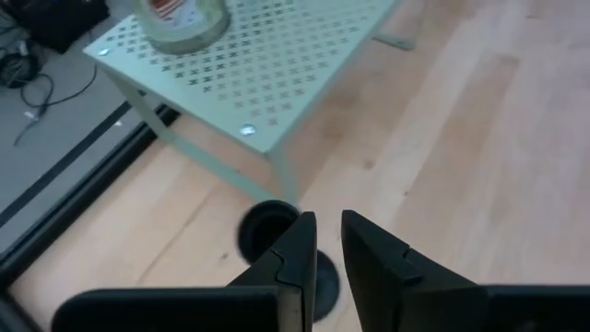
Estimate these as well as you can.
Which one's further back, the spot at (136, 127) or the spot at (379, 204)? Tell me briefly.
The spot at (136, 127), I'd say.

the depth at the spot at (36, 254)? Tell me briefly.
About 12.6 inches from the camera.

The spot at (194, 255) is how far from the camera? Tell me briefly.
Somewhere near 12.1 inches.

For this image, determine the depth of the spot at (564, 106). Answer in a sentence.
It's roughly 14.0 inches from the lens.

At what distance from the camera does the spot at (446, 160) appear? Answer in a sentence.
The depth is 13.2 inches.

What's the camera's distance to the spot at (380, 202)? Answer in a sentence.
I'd estimate 12.6 inches.

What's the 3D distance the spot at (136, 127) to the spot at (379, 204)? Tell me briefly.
Around 12.2 inches.

